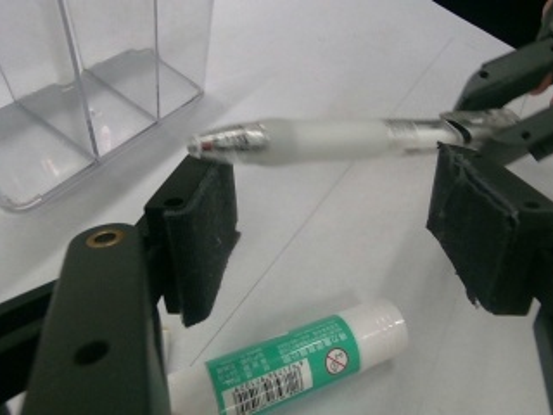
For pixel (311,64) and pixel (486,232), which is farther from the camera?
Pixel (311,64).
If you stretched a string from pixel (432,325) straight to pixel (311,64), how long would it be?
Around 20.8 cm.
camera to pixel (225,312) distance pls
Around 16.9 cm.
